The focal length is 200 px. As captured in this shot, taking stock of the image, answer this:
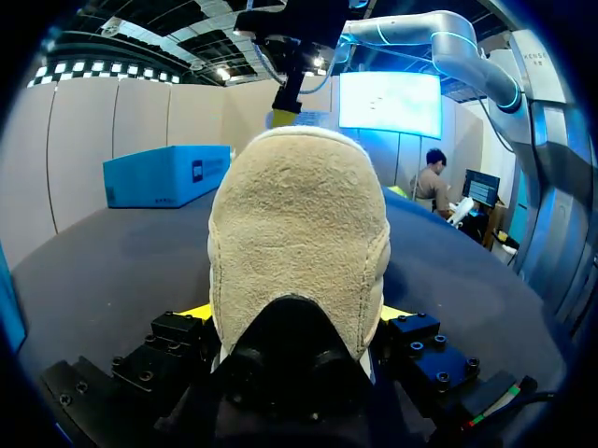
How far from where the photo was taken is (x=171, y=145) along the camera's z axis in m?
2.00

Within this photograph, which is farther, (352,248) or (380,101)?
(380,101)

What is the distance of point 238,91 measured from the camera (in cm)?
213.7

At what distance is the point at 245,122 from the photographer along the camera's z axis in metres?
2.28

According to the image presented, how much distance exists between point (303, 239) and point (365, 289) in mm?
33

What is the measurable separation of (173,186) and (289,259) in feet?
1.34

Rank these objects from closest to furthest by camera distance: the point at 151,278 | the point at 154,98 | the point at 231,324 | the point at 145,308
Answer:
1. the point at 231,324
2. the point at 145,308
3. the point at 151,278
4. the point at 154,98

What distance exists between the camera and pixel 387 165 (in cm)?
197.6

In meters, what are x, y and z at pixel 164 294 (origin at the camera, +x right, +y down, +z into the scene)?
(-0.120, 0.060, 0.144)

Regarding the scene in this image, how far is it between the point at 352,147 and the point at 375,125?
1.94m

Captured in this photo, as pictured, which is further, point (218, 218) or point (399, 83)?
point (399, 83)

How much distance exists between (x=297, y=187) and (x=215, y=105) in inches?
114.08

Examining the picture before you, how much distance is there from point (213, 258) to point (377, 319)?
79 mm

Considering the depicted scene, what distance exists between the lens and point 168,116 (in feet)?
5.90

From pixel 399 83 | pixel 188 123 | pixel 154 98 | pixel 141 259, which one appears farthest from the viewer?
pixel 188 123

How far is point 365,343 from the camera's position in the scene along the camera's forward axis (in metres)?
0.07

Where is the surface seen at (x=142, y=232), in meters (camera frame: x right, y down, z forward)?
(-0.258, 0.007, 0.256)

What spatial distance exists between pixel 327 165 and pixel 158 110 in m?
2.73

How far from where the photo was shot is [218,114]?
88.31 inches

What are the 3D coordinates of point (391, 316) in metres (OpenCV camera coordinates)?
(0.049, 0.046, 0.088)

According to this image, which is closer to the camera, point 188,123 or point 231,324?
point 231,324

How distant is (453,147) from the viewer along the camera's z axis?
169.5cm

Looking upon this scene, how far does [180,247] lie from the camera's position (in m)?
0.23
